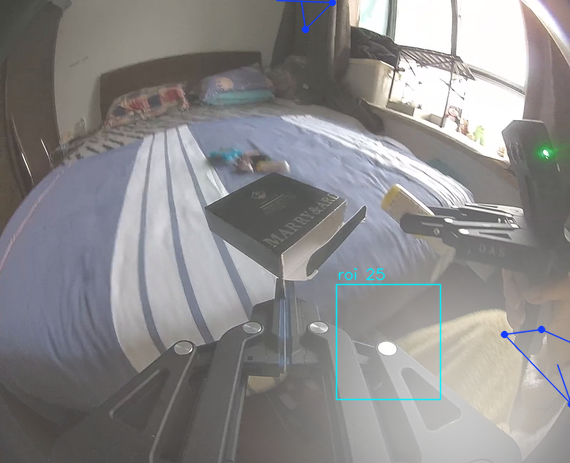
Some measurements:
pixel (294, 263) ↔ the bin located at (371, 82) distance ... 150.4 cm
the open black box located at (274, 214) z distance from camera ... 12.7 cm
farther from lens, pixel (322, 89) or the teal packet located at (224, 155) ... Pixel (322, 89)
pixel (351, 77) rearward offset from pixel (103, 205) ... 88.6 cm
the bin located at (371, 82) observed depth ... 111.2 cm
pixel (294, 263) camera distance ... 11.1 cm
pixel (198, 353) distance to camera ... 6.6 cm
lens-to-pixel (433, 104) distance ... 106.2 cm
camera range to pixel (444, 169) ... 84.8 cm
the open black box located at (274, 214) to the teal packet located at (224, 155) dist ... 37.7 cm
